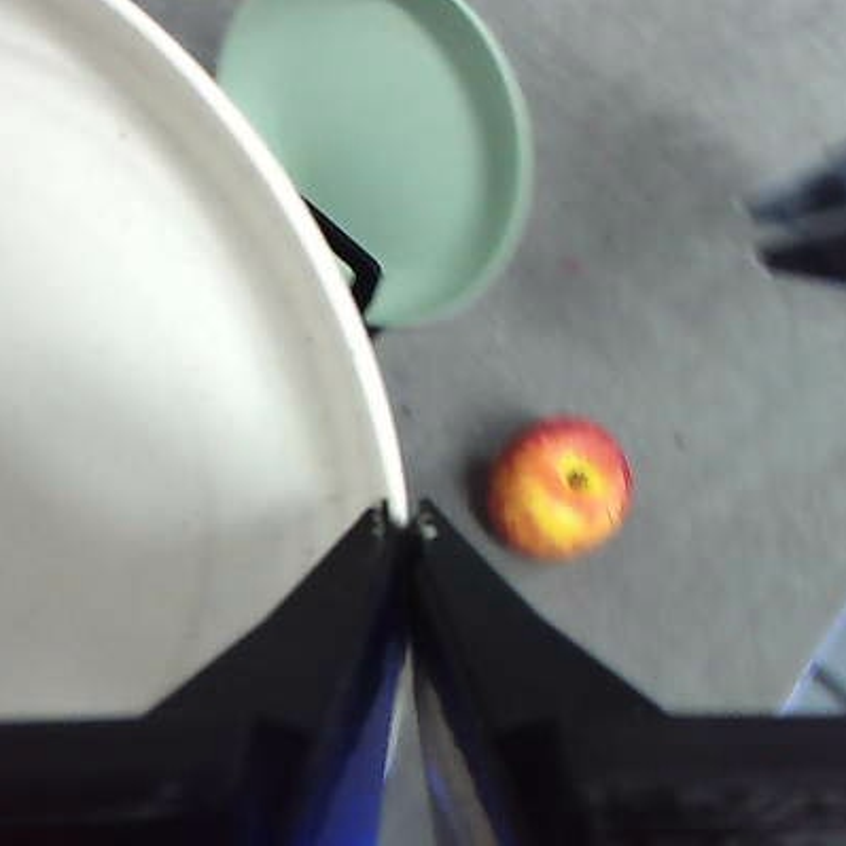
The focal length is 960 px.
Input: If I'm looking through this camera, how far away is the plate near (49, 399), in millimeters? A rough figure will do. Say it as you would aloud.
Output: one hundred sixty millimetres
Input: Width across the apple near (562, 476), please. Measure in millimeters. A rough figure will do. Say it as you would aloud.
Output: seventy-one millimetres
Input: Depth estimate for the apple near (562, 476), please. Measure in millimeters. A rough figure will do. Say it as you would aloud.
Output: four hundred eighty-five millimetres
